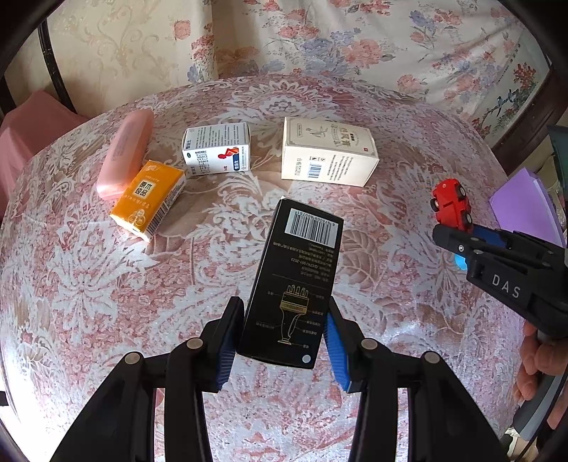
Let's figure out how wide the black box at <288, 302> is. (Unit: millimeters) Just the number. 37
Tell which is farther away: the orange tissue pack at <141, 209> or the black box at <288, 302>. orange tissue pack
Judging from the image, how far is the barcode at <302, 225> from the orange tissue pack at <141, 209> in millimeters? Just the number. 153
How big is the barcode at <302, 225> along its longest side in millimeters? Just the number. 27
